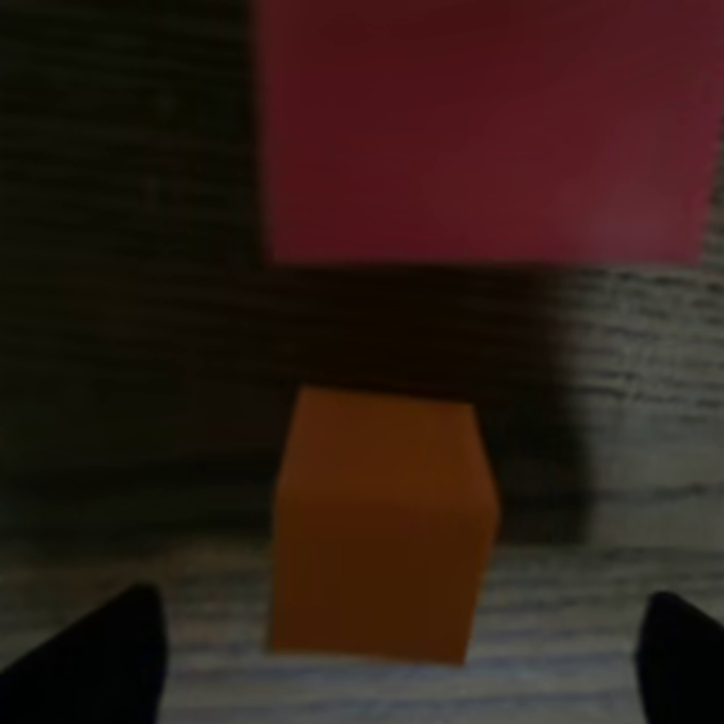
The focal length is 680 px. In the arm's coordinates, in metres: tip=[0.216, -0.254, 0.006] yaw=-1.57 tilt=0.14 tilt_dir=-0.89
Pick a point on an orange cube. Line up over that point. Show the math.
Orange cube: pixel (375, 525)
Spot straight below the gripper: (390, 560)
Gap right in the image: about -0.002 m
Gap up in the image: about 0.025 m
Image right, in the arm's axes = (cos(yaw), sin(yaw)) = (cos(-1.57), sin(-1.57)) = (0.001, -1.000)
Image up, in the arm's axes = (-sin(yaw), cos(yaw)) = (1.000, 0.001)
Move = gap right * image right + gap up * image up = -0.002 * (0.001, -1.000) + 0.025 * (1.000, 0.001) = (0.025, 0.002) m
Goal = tip + move = (0.216, -0.254) + (0.025, 0.002) = (0.241, -0.252) m
Length of the move = sqrt(0.025^2 + 0.002^2) = 0.025 m
Lined up to begin with (within 0.02 m)? 0.025 >= 0.02, so no
